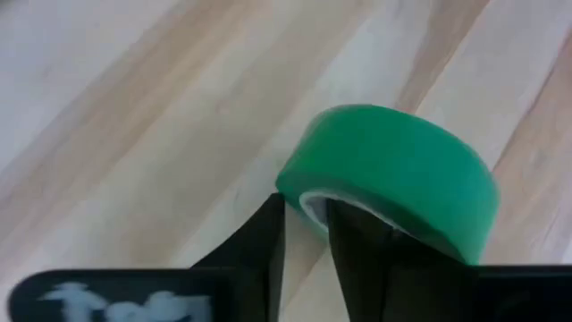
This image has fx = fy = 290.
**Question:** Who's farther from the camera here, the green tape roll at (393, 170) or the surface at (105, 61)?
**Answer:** surface at (105, 61)

